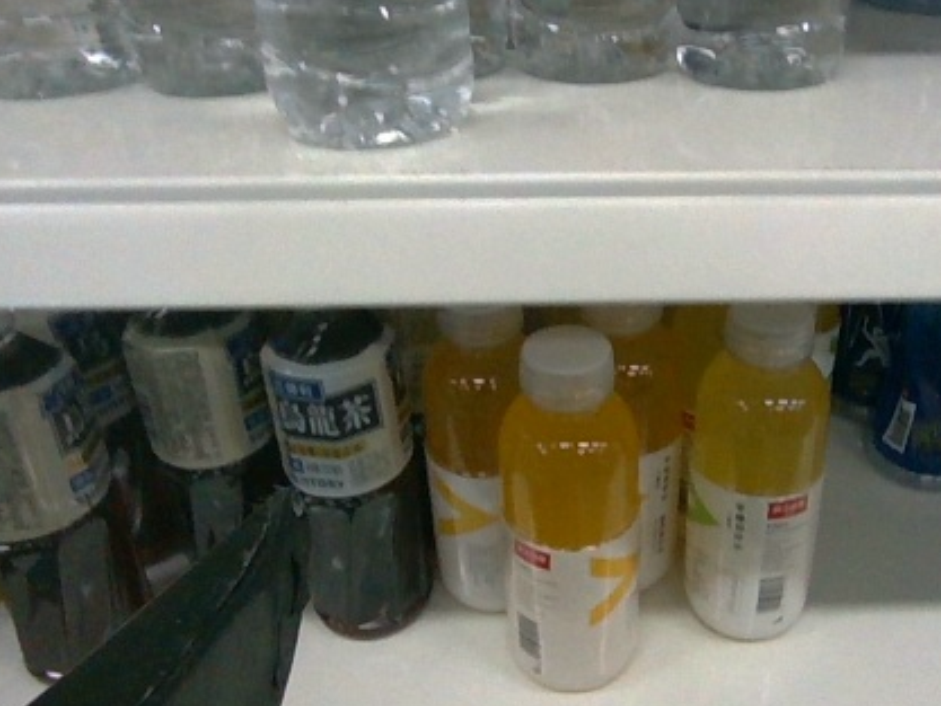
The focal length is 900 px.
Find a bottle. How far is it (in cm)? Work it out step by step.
Location: (569, 445)
Opposite edges: (504, 508), (639, 508)
Apparent size = 639 − 504 = 135 px
Actual size ≈ 6.0 cm
Depth = focal length × actual size / apparent size = 900 × 6.0 / 135 = 40.0 cm
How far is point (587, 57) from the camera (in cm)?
32.5
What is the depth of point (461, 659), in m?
0.460
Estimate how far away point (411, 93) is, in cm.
26.3
